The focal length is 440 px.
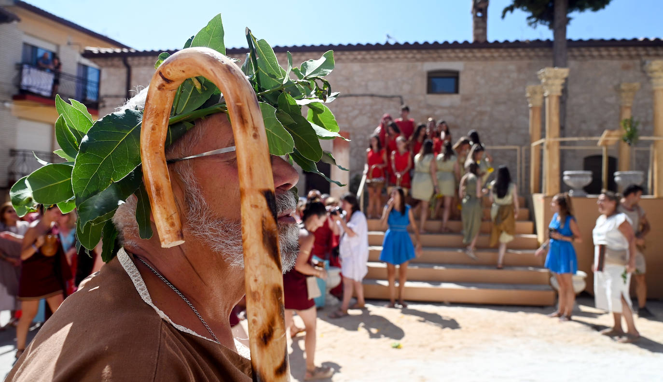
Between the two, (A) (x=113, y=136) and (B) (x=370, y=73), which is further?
(B) (x=370, y=73)

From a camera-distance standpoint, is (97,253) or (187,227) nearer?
(187,227)

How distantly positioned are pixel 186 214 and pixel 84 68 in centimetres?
2455

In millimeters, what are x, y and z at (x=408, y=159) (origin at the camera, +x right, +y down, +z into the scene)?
(1783, -722, 10133)

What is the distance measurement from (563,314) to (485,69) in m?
9.33

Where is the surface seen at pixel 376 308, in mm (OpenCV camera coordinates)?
(805, 2115, 7941)

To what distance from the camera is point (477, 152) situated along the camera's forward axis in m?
9.16

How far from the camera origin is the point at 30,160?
1806 cm

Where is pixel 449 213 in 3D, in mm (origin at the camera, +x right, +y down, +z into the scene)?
(2851, 534, 10594)

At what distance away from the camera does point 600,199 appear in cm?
659

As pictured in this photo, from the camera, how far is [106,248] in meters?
1.41

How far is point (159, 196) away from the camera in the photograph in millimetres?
1021

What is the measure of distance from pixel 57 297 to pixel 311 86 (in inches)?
221

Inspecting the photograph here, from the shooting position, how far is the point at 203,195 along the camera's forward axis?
1296 mm

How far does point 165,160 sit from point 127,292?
0.37 metres

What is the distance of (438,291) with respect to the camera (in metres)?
8.39

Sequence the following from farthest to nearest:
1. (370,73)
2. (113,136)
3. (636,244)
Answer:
(370,73) → (636,244) → (113,136)

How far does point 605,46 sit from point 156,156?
16019 millimetres

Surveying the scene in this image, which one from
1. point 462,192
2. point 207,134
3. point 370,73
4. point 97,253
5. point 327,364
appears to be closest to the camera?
point 207,134

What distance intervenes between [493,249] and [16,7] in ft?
66.3

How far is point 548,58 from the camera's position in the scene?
46.4ft

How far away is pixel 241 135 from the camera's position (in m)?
0.85
